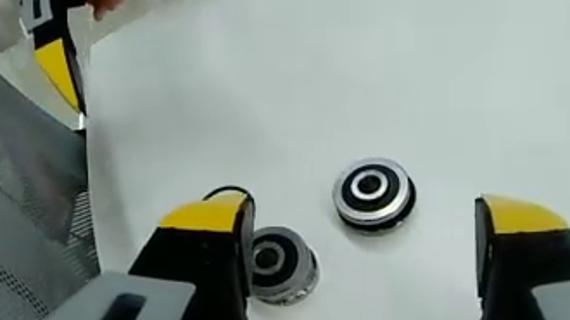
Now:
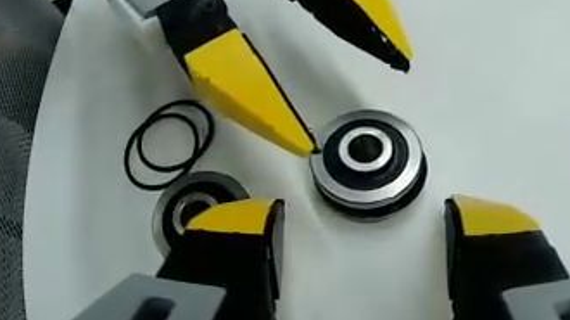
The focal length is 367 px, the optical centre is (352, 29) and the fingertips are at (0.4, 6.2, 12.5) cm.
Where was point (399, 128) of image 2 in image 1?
[391, 167]
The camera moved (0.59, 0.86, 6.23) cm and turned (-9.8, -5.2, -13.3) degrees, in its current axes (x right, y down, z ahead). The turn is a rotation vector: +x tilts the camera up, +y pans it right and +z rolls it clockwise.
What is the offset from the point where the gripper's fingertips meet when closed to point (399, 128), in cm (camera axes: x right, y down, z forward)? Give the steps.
Match in image 1: (391, 167)
Lens distortion: too large to triangulate
Depth by eye ≈ 13.4 cm
Right of the camera = (x - centre x) × depth / focal length = (399 - 352) × 13.4 / 367 = 1.7 cm
Down from the camera = (y - centre y) × depth / focal length = (128 - 29) × 13.4 / 367 = 3.6 cm
Offset = (right, down, depth) - fingertips = (1.7, 3.6, 13.4) - (0.4, 6.2, 12.5) = (1.3, -2.6, 0.9) cm
If I closed now, would that point be between the fingertips? no
